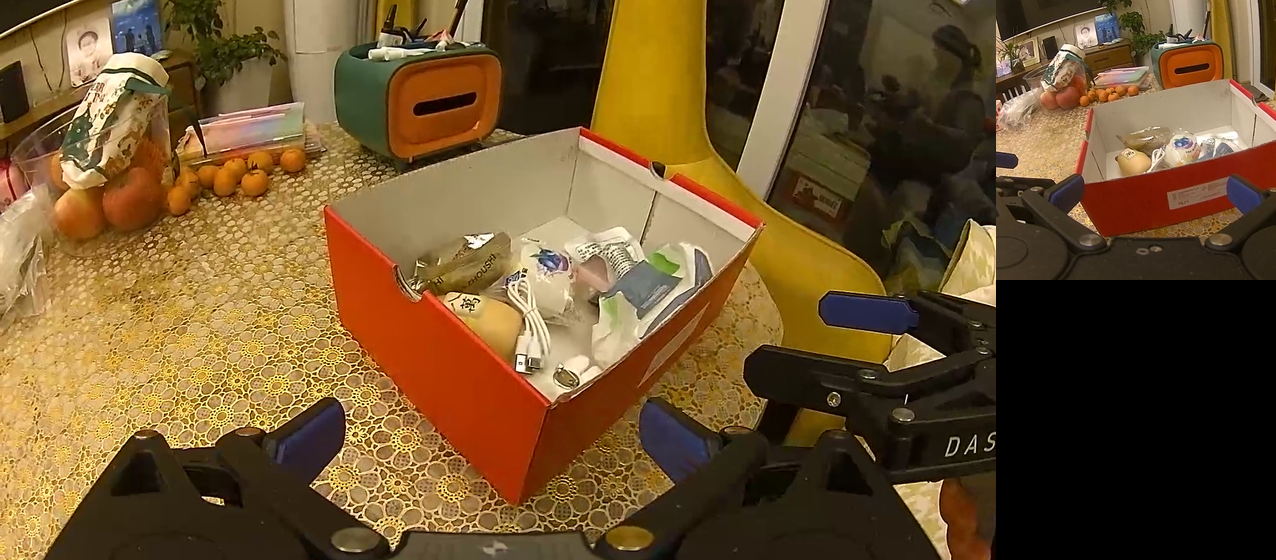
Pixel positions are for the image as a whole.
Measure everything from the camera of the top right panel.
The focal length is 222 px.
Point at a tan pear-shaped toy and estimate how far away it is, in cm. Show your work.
Position in the image: (1133, 161)
Edge pixels: (1119, 167), (1147, 155)
Span in pixels = √((1147 - 1119)² + (167 - 155)²) = 30 px
Actual span ≈ 4.9 cm
Distance = focal length × actual span / span in pixels = 222 × 4.9 / 30 = 36.3 cm
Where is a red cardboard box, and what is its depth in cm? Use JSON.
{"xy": [1191, 204], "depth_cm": 25.8}
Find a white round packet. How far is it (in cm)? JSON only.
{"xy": [1182, 149], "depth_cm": 34.6}
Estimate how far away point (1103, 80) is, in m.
0.738
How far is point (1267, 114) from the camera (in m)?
0.296
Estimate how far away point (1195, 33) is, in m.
1.647
